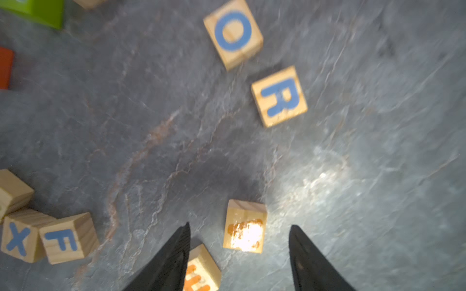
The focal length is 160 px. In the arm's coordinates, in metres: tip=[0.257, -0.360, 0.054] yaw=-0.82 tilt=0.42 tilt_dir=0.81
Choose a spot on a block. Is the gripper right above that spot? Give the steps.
Block: pixel (232, 26)
Where the gripper would land: (235, 216)
Gap right in the picture: about -0.001 m
Gap up in the picture: about 0.122 m
Picture right, in the arm's axes = (cos(yaw), sin(yaw)) = (cos(-0.82), sin(-0.82)) = (0.682, -0.731)
Picture up, in the arm's axes = (-sin(yaw), cos(yaw)) = (0.731, 0.682)
Move = gap right * picture right + gap up * picture up = -0.001 * (0.682, -0.731) + 0.122 * (0.731, 0.682) = (0.088, 0.084) m
Target = tip + move = (0.257, -0.360) + (0.088, 0.084) = (0.345, -0.276) m
Distance to move = sqrt(0.088^2 + 0.084^2) = 0.122 m
Lined up (within 0.02 m)? 0.122 >= 0.02, so no
